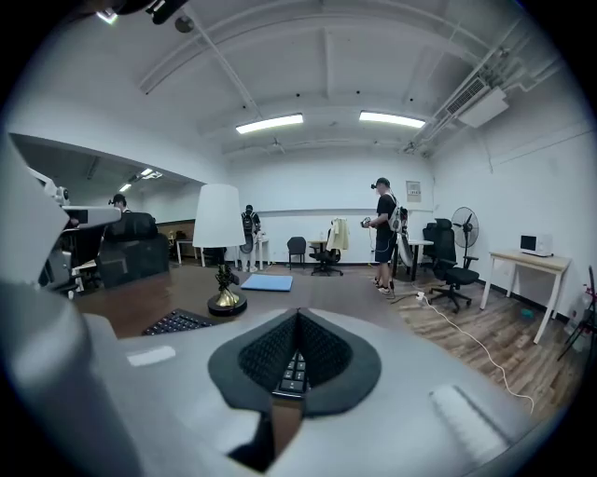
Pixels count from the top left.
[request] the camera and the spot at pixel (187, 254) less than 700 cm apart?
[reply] Yep.
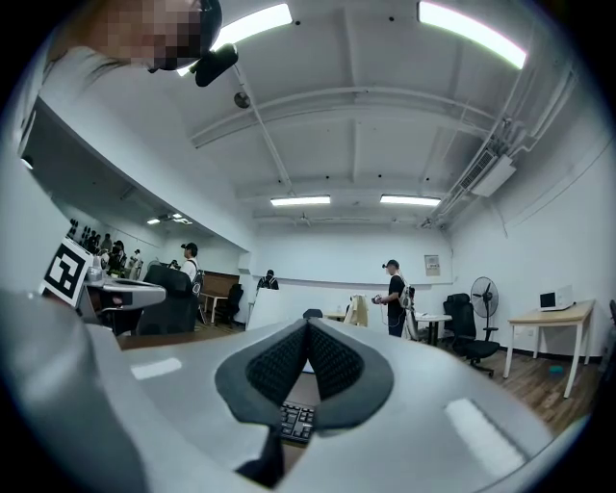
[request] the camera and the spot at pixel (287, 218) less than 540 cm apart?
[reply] Yep.
